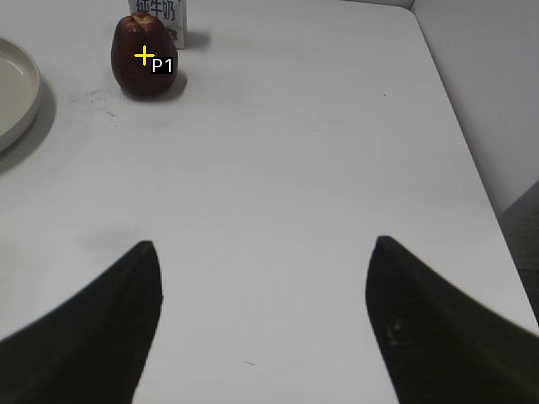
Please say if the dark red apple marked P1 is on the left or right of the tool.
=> Left
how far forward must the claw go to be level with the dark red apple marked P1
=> 14.0 inches
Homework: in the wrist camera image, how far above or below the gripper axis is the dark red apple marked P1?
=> Up: 0.7 inches
